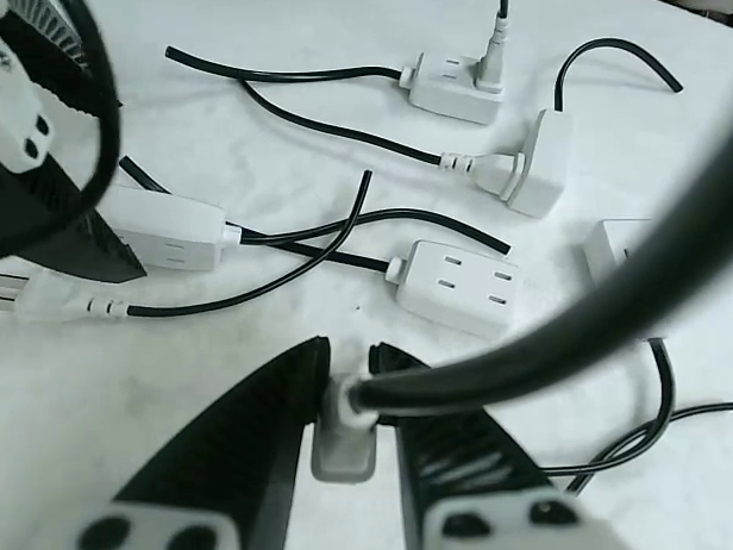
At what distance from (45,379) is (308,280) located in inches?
4.35

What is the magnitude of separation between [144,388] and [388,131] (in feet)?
0.57

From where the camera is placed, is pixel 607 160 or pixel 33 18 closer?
pixel 33 18

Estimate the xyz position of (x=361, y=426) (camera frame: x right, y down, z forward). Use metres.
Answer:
(-0.001, 0.033, 0.117)

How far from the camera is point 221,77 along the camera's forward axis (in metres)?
0.30

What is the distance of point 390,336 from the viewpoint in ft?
0.76

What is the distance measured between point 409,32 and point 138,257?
216mm

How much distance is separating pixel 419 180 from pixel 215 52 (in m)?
0.14

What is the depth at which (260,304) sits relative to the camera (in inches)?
9.22

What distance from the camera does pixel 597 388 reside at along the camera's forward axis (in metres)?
0.23

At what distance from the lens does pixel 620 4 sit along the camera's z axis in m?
0.36

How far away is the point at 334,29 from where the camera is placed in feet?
1.07

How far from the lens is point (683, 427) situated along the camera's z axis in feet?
0.74

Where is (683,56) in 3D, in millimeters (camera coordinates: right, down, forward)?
(202, -139, 345)

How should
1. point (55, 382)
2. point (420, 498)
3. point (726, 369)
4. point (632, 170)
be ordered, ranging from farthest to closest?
1. point (632, 170)
2. point (726, 369)
3. point (55, 382)
4. point (420, 498)

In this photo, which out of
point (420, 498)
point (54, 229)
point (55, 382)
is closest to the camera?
point (420, 498)

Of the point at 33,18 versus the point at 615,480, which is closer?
the point at 33,18

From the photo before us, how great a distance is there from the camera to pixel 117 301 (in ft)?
0.74

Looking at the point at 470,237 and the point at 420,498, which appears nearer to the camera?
the point at 420,498

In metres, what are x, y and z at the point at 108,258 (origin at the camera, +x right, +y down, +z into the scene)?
(-0.086, -0.005, 0.179)

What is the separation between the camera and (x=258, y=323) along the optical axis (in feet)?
0.75

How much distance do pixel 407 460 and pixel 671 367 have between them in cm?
17.7
